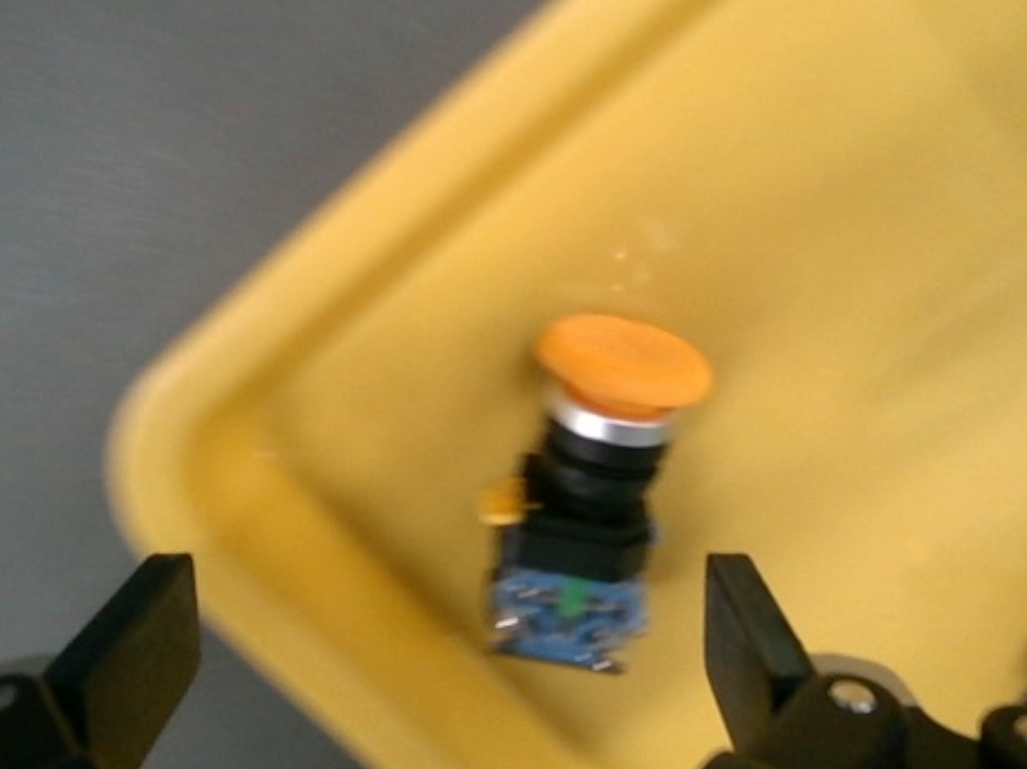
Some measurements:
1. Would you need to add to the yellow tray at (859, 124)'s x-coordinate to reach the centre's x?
No.
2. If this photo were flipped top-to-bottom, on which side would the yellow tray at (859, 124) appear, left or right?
Right.
